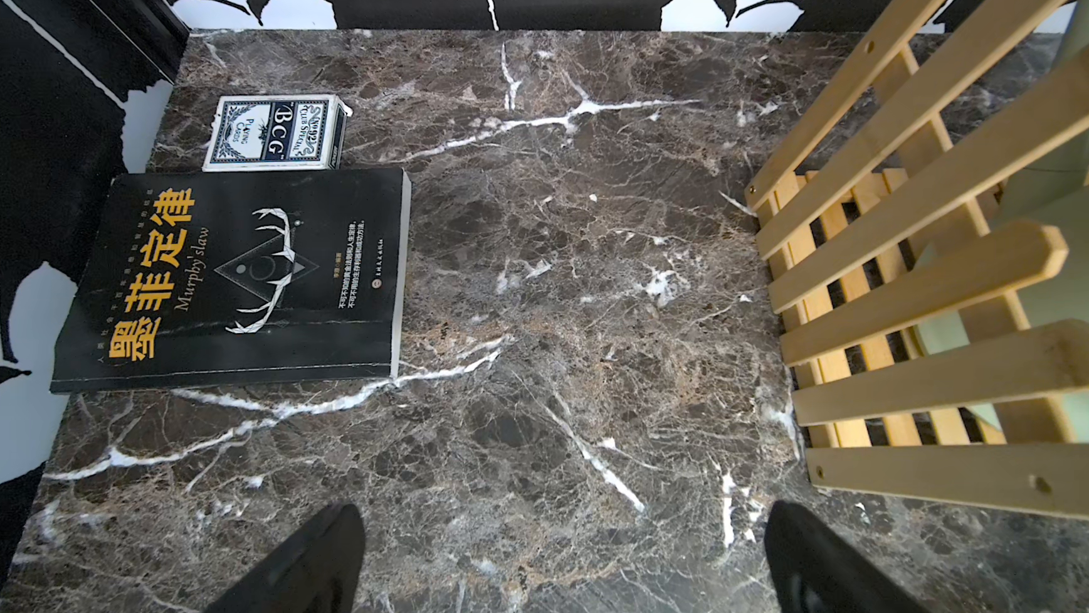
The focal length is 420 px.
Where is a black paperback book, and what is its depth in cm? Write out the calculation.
Position in the image: (244, 282)
Opposite edges: (79, 283), (403, 275)
Size in the image = sqrt((403 - 79)**2 + (283 - 275)**2) = 324 px
True size ~ 21.4 cm
Distance = focal length * true size / size in the image = 420 * 21.4 / 324 = 27.7 cm
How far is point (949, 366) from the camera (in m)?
0.178
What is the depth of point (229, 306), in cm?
27.9
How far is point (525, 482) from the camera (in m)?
0.266
